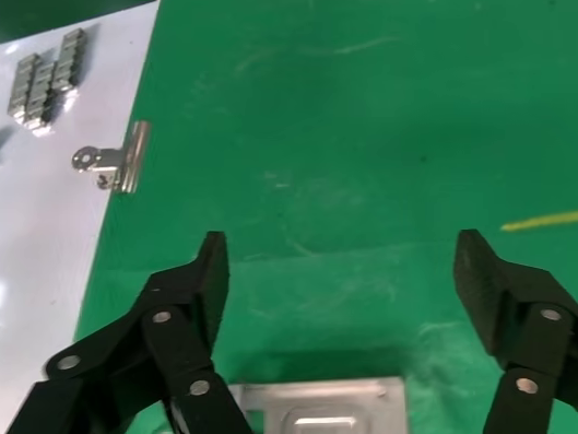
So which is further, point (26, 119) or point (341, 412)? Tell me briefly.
Point (26, 119) is the more distant one.
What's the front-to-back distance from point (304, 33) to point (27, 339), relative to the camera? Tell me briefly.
I'd say 79 millimeters.
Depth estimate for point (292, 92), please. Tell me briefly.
It's 365 millimeters away.
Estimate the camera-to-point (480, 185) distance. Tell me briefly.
I'd say 287 millimeters.
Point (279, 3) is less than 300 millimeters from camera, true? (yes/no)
no
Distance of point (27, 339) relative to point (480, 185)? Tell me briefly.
Around 433 millimeters, point to point.
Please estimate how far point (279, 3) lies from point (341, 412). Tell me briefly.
Estimated: 330 millimeters.
